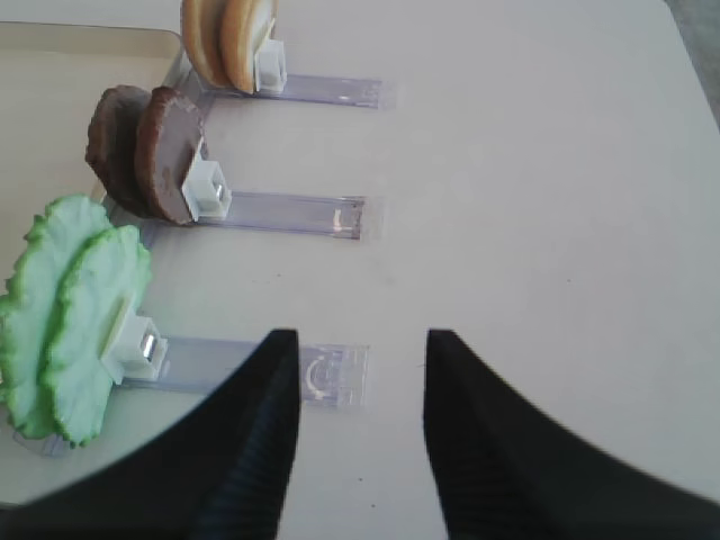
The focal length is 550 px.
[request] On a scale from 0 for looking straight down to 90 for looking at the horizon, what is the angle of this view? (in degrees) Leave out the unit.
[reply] 35
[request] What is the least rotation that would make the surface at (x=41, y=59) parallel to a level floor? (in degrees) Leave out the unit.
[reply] 1
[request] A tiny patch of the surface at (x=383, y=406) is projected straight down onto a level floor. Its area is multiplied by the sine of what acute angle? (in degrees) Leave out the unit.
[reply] 90
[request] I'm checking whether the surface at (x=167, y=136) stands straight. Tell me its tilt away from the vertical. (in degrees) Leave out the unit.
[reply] 1
